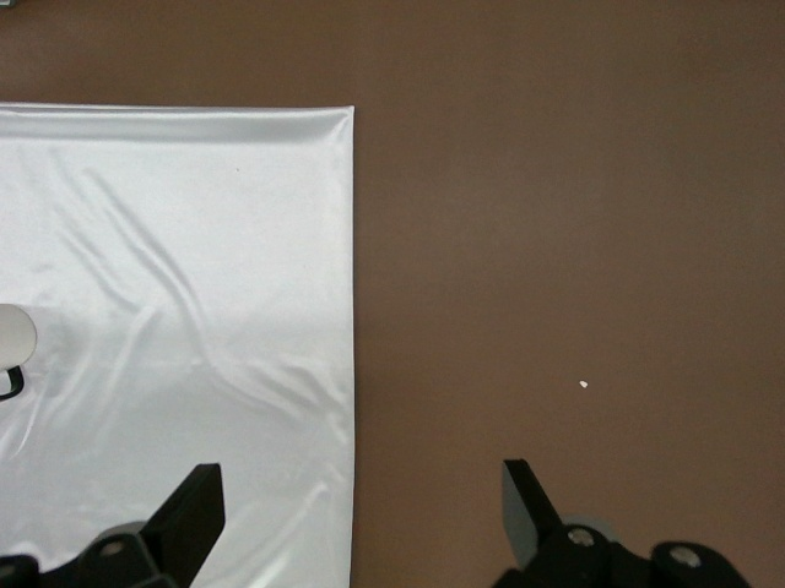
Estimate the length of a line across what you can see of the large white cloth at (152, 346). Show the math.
Physical size ~ 41.7 cm
Endpoints: (38, 346), (352, 346)
Apparent size = 352 - 38 = 314 px
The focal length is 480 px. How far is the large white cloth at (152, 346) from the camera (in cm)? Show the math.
Distance = focal length * physical size / apparent size = 480 * 41.7 / 314 = 63.7 cm
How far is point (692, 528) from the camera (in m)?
0.632
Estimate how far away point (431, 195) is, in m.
0.603
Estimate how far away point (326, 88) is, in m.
0.595
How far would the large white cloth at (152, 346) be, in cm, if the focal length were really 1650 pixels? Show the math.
Distance = focal length * physical size / apparent size = 1650 * 41.7 / 314 = 219.1 cm
